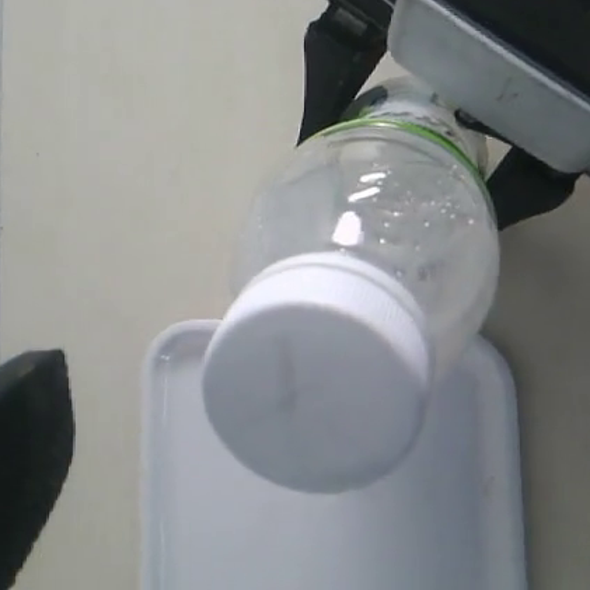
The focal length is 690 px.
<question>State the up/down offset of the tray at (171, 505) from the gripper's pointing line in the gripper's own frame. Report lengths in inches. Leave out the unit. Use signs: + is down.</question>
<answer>+7.6</answer>
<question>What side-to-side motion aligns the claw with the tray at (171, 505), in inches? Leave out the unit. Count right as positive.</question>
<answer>-3.6</answer>
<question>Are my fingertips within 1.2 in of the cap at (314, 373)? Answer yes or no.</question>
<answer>yes</answer>
